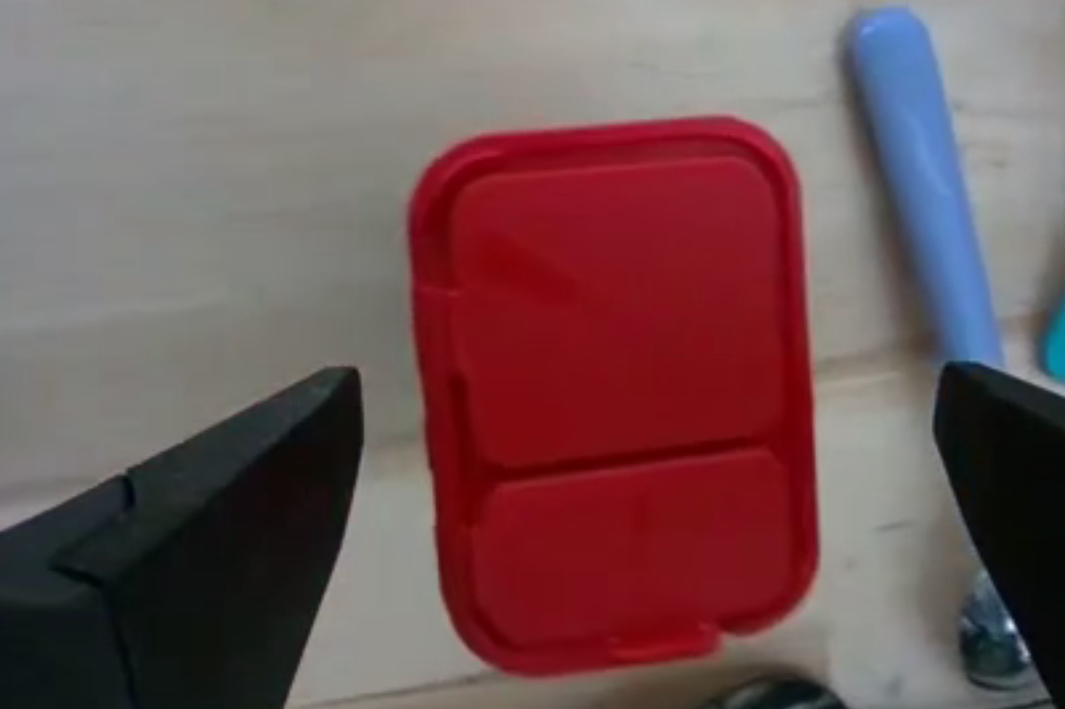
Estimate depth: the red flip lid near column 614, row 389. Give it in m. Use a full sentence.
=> The distance between the lens and the red flip lid near column 614, row 389 is 0.101 m.
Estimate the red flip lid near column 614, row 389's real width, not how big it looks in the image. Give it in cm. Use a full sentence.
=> From the image, the width of the red flip lid near column 614, row 389 is estimated at 4.7 cm.
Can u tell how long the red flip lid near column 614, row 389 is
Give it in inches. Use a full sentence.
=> Taking its longest dimension, the red flip lid near column 614, row 389 measures about 2.6 in.
